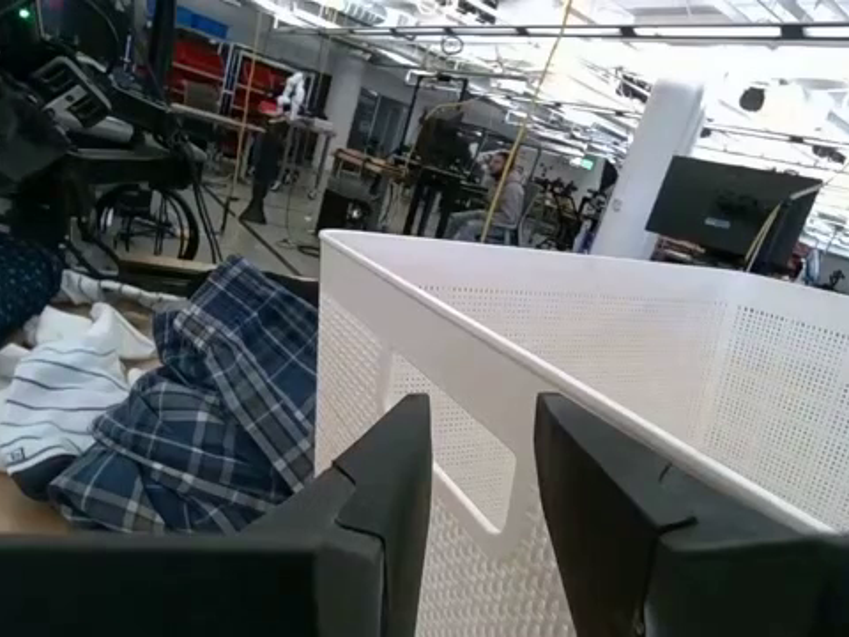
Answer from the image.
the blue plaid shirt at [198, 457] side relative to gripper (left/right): left
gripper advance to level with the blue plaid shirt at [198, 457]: 0.19 m
